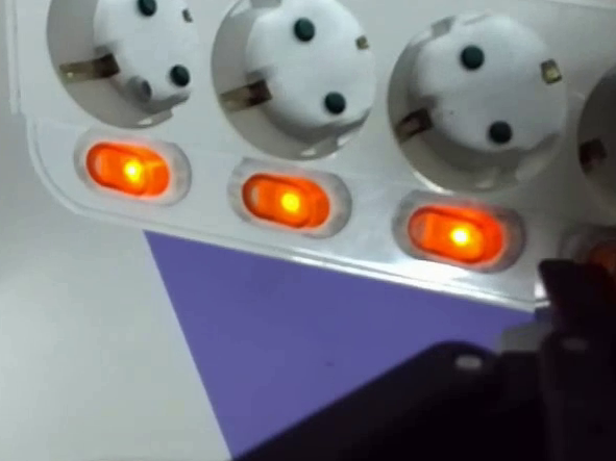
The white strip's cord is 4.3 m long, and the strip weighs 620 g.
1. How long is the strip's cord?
4.3 m
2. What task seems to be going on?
The robot seems to be reaching toward a power strip, perhaps to press a switch.
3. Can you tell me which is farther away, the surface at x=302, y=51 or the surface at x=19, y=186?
The surface at x=19, y=186 is more distant.
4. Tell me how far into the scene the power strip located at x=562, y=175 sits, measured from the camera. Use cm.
Maybe 16.0 centimetres.
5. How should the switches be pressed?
Gently, on one end of the rocker.
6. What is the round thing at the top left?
It is a white power socket.
